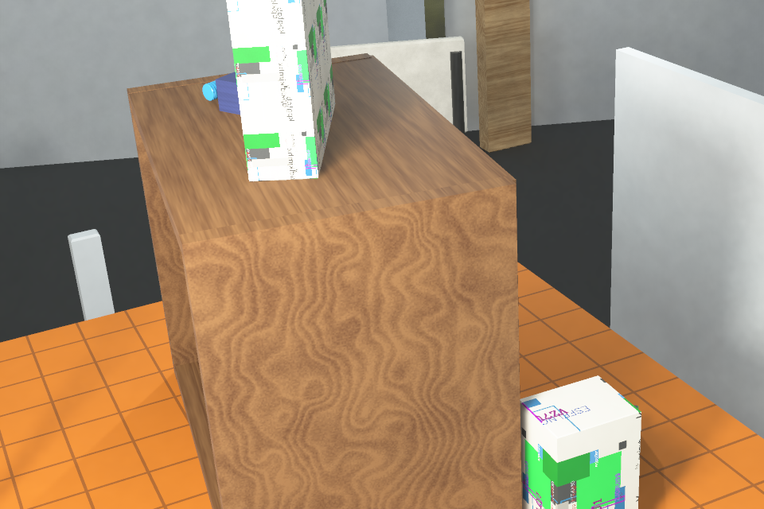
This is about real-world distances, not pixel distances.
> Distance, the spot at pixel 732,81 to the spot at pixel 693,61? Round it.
The distance separating the spot at pixel 732,81 and the spot at pixel 693,61 is roughly 0.18m.
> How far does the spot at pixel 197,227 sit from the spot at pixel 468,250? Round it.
As the crow flies, the spot at pixel 468,250 to the spot at pixel 197,227 is 0.19m.
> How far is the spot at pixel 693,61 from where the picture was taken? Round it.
Along the camera's viewing axis, the spot at pixel 693,61 is 4.52m out.
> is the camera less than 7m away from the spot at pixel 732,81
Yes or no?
Yes
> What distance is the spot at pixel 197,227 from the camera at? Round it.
Seen from the camera, the spot at pixel 197,227 lies at a depth of 0.79m.
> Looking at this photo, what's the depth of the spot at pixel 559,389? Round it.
Measured from the camera, the spot at pixel 559,389 is 0.93m away.
